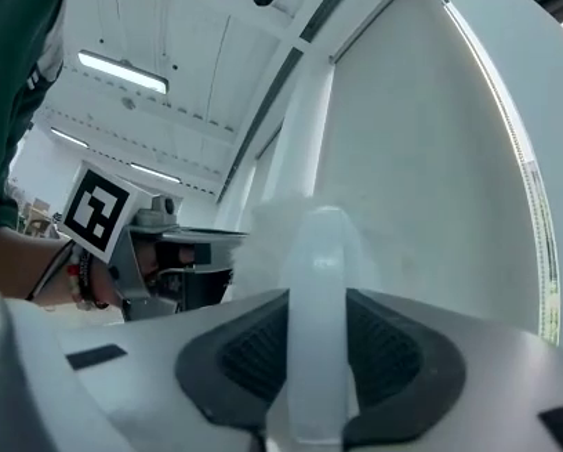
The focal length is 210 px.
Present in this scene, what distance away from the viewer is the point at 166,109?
2.42m

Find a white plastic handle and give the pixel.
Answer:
(320, 308)

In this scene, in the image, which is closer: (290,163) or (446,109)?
(446,109)

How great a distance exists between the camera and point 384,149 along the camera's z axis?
512mm

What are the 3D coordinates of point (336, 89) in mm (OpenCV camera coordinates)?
(274, -737, 946)

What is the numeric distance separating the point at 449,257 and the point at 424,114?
351 millimetres

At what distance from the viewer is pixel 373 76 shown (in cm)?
62.6

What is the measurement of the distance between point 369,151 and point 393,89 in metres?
0.23

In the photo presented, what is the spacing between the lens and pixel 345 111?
2.573 feet

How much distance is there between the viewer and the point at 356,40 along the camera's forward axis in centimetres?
85.5

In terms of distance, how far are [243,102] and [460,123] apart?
2308 mm

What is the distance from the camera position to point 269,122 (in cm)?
200.3

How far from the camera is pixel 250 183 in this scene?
2586 mm

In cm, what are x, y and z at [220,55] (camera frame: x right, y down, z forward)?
(-64.4, -149.7, 153.7)

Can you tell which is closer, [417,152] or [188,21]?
[417,152]

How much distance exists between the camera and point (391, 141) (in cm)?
49.0

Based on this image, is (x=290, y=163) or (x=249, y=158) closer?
(x=290, y=163)

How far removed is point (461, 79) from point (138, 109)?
331.3 centimetres
